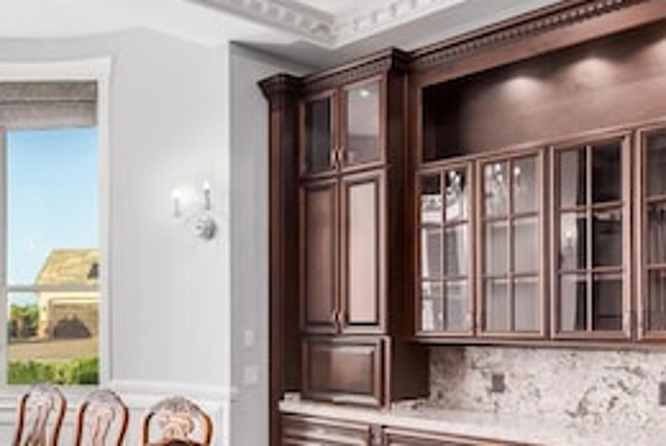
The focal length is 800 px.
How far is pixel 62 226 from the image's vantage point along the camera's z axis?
585 centimetres

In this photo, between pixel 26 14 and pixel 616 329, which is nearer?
pixel 616 329

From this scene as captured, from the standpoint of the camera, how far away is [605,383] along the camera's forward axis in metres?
4.39

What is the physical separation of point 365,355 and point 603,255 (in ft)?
4.78

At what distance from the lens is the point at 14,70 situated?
5822 mm

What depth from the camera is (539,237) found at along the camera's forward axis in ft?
14.4

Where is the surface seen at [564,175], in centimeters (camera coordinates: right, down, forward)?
(115, -22, 435)

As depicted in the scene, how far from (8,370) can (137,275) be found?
1283 mm

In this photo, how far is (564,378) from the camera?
4.53m

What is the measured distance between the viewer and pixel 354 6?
5.24 metres

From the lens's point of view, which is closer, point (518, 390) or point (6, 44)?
point (518, 390)

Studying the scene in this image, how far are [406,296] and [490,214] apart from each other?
0.71 m

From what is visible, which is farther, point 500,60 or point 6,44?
point 6,44

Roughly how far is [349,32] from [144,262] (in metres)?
2.04

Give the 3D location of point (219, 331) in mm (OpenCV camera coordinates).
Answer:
(-739, 701, 5015)

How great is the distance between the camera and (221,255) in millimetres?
5069

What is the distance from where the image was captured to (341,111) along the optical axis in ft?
17.0

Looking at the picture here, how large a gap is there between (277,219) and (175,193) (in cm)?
70

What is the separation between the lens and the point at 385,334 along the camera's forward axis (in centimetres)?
477

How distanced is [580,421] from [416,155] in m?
1.77

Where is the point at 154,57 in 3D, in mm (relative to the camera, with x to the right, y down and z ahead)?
(-1268, -1145, 5646)
